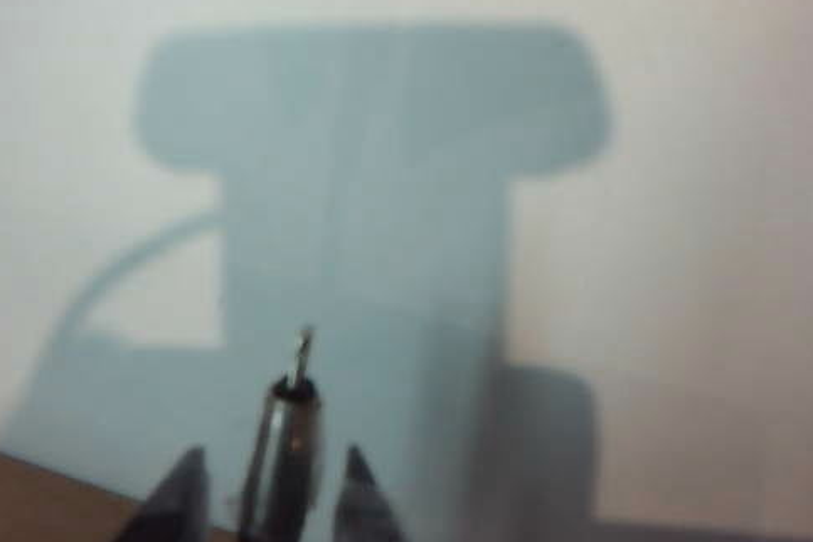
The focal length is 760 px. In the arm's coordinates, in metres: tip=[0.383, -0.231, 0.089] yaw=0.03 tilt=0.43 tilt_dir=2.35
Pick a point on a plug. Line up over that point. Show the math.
Plug: at (283, 436)
Going straight down, the gripper lands at: (274, 476)
Offset right in the picture ≈ 0.001 m
Offset up in the picture ≈ 0.006 m
Picture right, in the arm's axes = (cos(yaw), sin(yaw)) = (cos(0.03), sin(0.03)) = (1.000, 0.030)
Picture up, in the arm's axes = (-sin(yaw), cos(yaw)) = (-0.030, 1.000)
Move = offset right × picture right + offset up × picture up = 0.001 × (1.000, 0.030) + 0.006 × (-0.030, 1.000) = (0.001, 0.006) m
New position = tip + move = (0.383, -0.231) + (0.001, 0.006) = (0.384, -0.225) m
Distance to move = √(0.001² + 0.006²) = 0.006 m
Lined up to begin with (within 0.02 m)? 0.006 < 0.02, so yes
